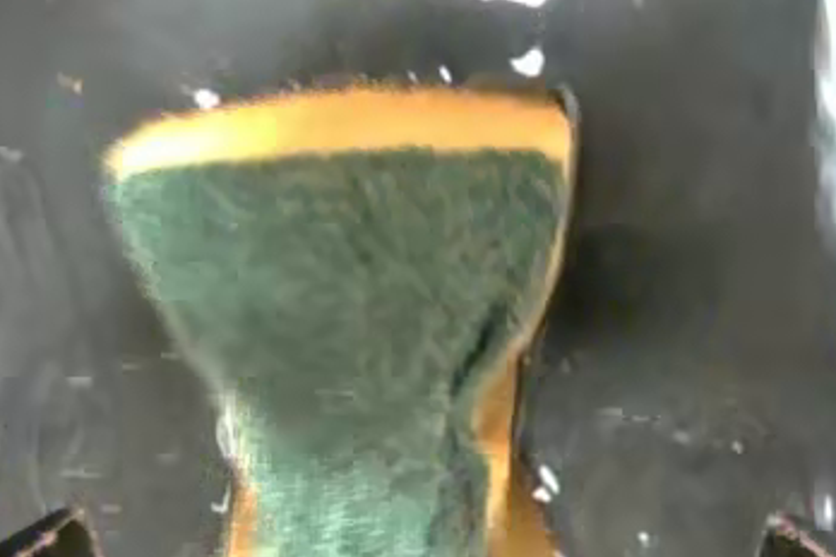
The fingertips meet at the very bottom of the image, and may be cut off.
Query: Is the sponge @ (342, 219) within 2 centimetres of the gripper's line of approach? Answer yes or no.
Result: No.
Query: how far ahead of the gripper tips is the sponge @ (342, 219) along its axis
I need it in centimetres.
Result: I'd say 0.8 centimetres.
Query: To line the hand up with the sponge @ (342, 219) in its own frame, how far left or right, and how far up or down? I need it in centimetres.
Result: The gripper should go 0.9 centimetres to the left and 4.0 centimetres up.
